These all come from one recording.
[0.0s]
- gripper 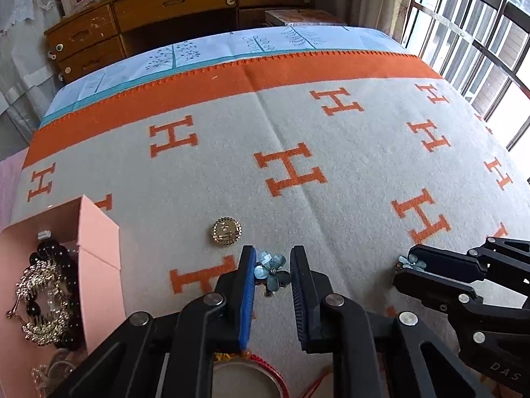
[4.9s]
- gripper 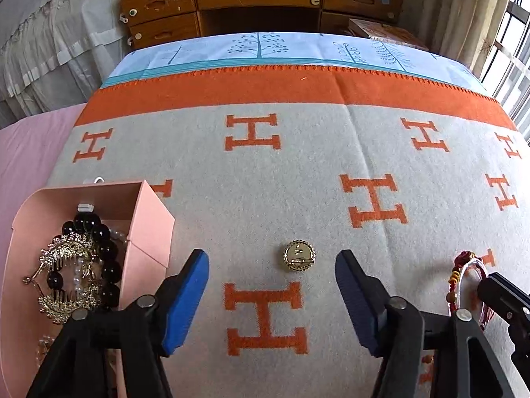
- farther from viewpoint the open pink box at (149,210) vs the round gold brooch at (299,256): the round gold brooch
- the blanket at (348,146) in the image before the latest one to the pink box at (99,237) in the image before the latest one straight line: 21 centimeters
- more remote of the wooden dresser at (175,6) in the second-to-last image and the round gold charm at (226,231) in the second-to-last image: the wooden dresser
